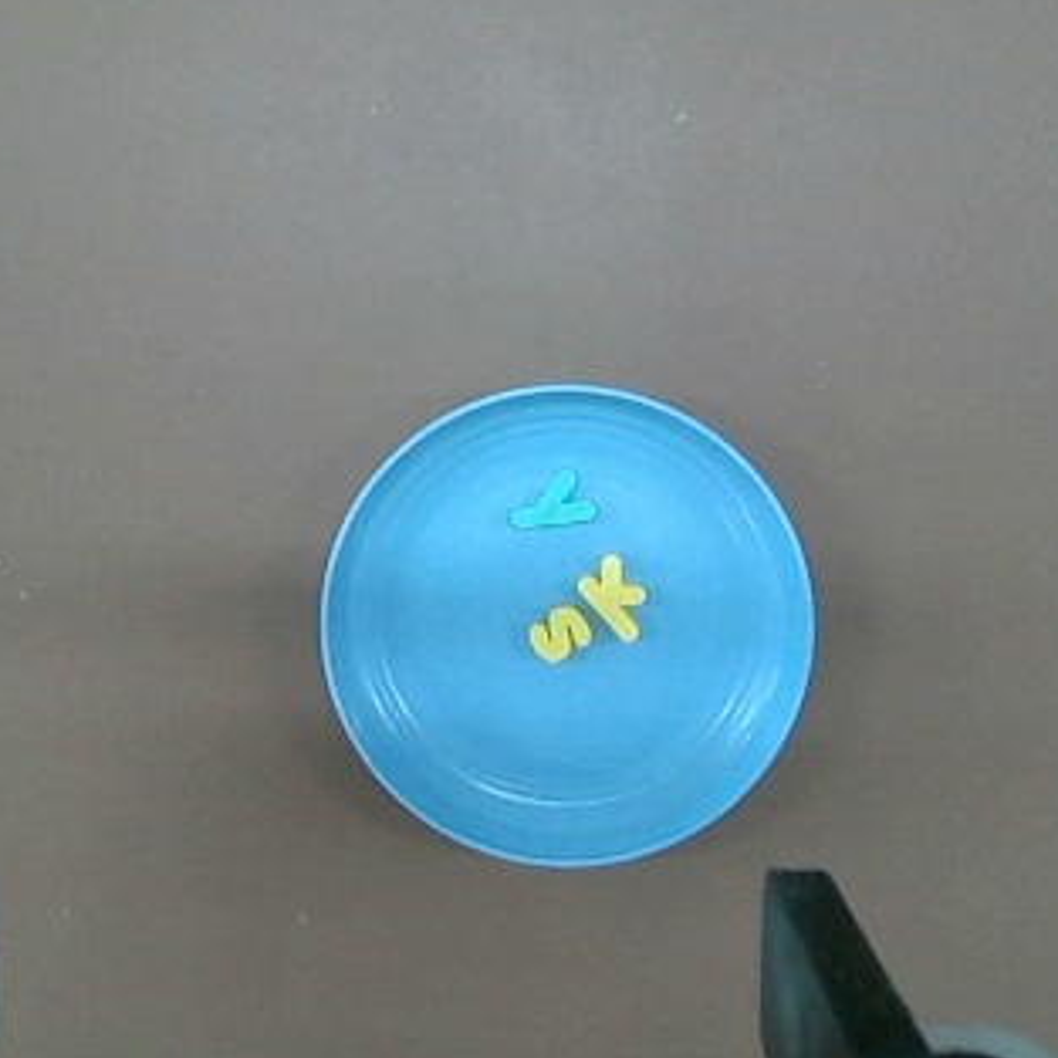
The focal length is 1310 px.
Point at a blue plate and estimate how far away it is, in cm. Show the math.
Location: (569, 589)
Endpoints: (322, 627), (812, 627)
Size in pixels = 812 - 322 = 490 px
True size ~ 19.6 cm
Depth = focal length * true size / size in pixels = 1310 * 19.6 / 490 = 52.4 cm
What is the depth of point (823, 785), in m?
0.551
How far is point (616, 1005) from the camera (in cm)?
56.1
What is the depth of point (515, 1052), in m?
0.564
